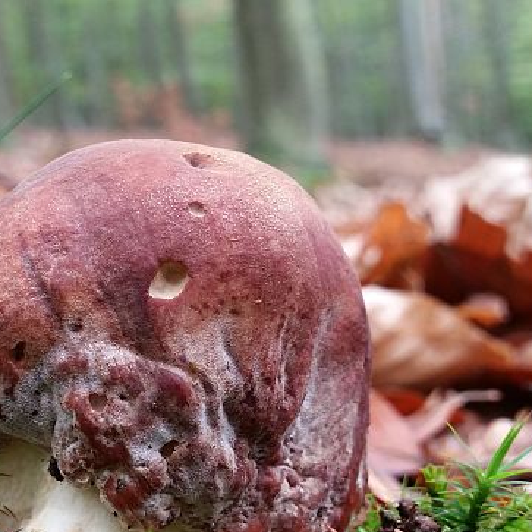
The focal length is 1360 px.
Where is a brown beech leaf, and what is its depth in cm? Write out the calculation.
Pixel: (428, 342)
Edge pixels: (370, 321), (510, 368)
Apparent size = √((510 − 370)² + (368 − 321)²) = 148 px
Actual size ≈ 4.3 cm
Distance = focal length × actual size ÷ apparent size = 1360 × 4.3 ÷ 148 = 39.5 cm
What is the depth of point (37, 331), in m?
0.23
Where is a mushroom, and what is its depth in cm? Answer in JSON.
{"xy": [161, 365], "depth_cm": 22.6}
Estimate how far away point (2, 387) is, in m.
0.23
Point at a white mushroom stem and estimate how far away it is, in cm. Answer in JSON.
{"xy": [76, 525], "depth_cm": 24.0}
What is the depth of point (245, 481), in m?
0.23
